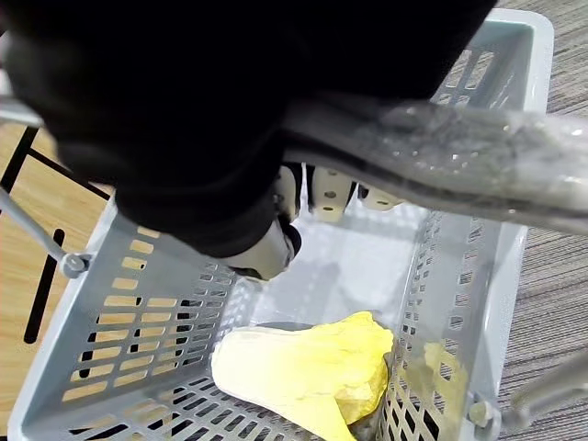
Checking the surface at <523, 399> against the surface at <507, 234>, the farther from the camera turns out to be the surface at <507, 234>.
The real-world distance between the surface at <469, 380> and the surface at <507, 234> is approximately seven centimetres.
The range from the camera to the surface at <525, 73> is fifteen centimetres.
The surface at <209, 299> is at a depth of thirty-three centimetres.
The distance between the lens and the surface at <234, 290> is thirty-seven centimetres.
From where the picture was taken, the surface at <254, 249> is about nine centimetres away.
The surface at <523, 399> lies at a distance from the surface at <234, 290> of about thirty-one centimetres.
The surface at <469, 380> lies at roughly twelve centimetres from the camera.
